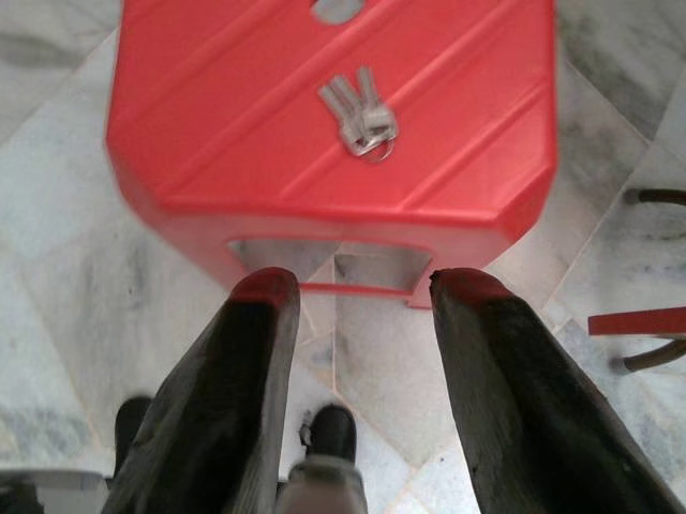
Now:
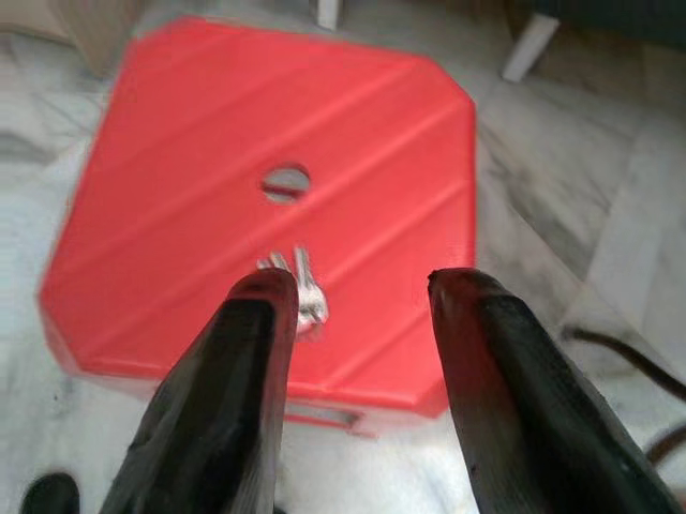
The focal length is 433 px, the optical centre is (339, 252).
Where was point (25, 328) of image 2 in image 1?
[90, 230]
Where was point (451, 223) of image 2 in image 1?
[527, 28]
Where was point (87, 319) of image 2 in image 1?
[154, 160]
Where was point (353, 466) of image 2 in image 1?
[413, 336]
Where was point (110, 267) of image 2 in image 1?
[167, 106]
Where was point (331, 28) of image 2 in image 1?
out of view
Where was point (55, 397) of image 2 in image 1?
[129, 291]
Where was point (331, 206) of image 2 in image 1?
[390, 21]
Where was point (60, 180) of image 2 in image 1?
[93, 83]
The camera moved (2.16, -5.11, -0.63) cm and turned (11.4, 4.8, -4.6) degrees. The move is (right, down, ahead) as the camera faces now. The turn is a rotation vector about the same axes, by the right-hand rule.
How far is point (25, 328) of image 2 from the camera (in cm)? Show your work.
Match in image 1: (90, 230)
Lens distortion: small
Corrected for the turn = (90, 230) rotated by (-11.4, -4.8, 4.6) degrees = (37, 295)
Parallax in y = 295 − 328 = -33 px
Pixels from centre = 295 − 252 = 43 px
Depth = (focal length × move down − pixels from centre × move ahead) / parallax = (433 × (-5.11) − 43 × (-0.63)) / (-33) = (-2212.63 − (-27.09)) / (-33) = -2185.54 / (-33) = 66.2 cm
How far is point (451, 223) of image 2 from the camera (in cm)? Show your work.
Match in image 1: (527, 28)
Lens distortion: small
Corrected for the turn = (527, 28) rotated by (-11.4, -4.8, 4.6) degrees = (486, 146)
Parallax in y = 146 − 223 = -77 px
Pixels from centre = 146 − 252 = -106 px
Depth = (focal length × move down − pixels from centre × move ahead) / parallax = (433 × (-5.11) − (-106) × (-0.63)) / (-77) = (-2212.63 − 66.78) / (-77) = -2279.41 / (-77) = 29.6 cm
